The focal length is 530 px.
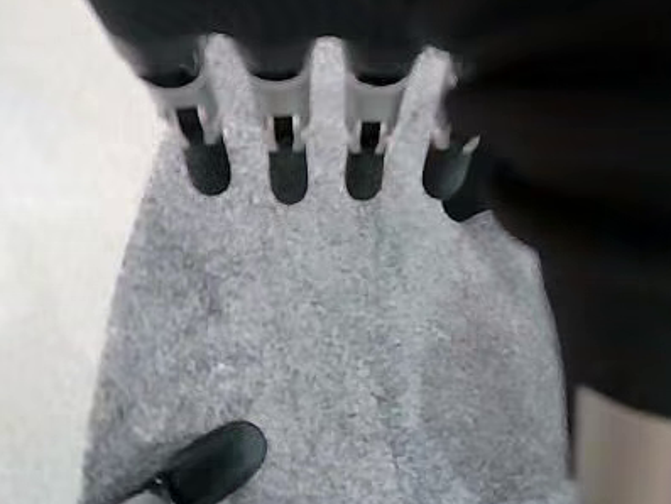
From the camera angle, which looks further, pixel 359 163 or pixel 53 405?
pixel 53 405

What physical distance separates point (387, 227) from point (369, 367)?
19.2 centimetres

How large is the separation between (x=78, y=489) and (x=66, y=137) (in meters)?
0.435

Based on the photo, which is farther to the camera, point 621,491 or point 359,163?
point 359,163

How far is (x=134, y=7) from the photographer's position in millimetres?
89

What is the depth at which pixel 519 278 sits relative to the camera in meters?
0.719

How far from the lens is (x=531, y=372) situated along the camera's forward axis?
673mm

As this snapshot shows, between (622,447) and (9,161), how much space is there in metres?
0.753

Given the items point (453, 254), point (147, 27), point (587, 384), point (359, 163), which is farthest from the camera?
point (453, 254)

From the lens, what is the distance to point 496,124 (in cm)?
6.4

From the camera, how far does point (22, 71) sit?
719mm

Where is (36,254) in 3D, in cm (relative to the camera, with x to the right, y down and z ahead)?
(-36.3, 0.4, 63.8)

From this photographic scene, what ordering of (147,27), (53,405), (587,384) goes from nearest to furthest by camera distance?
(587,384)
(147,27)
(53,405)

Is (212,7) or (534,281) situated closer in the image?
(212,7)

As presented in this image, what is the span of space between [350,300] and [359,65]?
0.568 m

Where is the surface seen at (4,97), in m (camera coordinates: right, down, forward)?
(-0.429, -0.197, 0.703)

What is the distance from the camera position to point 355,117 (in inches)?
5.95

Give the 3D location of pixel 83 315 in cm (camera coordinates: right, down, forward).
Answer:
(-30.0, 7.6, 62.0)

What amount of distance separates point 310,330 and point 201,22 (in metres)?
0.577

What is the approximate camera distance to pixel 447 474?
0.611 meters

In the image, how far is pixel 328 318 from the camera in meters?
0.660

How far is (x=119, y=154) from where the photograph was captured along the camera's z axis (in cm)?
69.9

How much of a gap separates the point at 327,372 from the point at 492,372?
213 mm
